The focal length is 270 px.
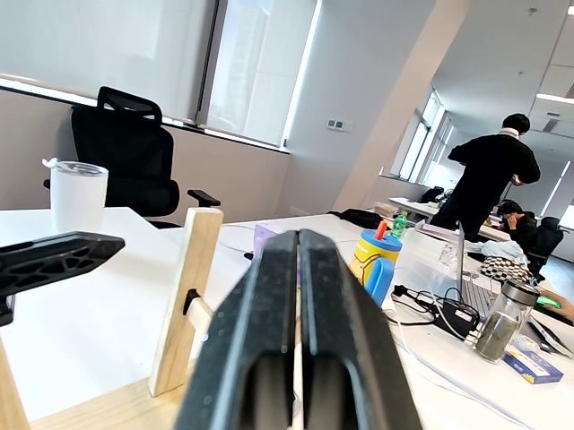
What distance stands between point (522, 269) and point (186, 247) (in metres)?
1.499

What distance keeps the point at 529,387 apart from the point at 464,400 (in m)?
0.206

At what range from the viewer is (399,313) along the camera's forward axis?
0.683 metres

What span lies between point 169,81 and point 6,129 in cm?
87.4

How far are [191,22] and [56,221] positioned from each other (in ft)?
5.520

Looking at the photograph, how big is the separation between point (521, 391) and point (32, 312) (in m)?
0.849

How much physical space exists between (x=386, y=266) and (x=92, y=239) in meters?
0.421

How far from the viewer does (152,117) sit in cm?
150.9

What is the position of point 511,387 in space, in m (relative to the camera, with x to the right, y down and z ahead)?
(0.429, 0.314, 0.528)

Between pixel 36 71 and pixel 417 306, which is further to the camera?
pixel 36 71

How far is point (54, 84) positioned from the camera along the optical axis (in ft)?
4.237

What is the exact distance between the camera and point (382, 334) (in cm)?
6.0

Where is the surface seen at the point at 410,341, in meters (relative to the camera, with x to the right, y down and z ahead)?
(0.253, 0.246, 0.586)

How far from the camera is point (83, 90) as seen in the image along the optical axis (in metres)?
1.395

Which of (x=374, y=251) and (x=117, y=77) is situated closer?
(x=374, y=251)

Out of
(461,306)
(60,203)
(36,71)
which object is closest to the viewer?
(60,203)

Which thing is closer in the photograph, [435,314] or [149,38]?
[435,314]

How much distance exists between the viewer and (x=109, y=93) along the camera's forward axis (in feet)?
4.300

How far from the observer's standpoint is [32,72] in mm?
1211

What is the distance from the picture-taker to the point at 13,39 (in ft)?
3.654

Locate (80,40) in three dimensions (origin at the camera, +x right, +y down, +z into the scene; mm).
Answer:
(-1024, -901, 1296)

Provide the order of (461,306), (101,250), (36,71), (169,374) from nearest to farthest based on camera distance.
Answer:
(101,250) → (169,374) → (461,306) → (36,71)

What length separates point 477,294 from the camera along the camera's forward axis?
94.8cm
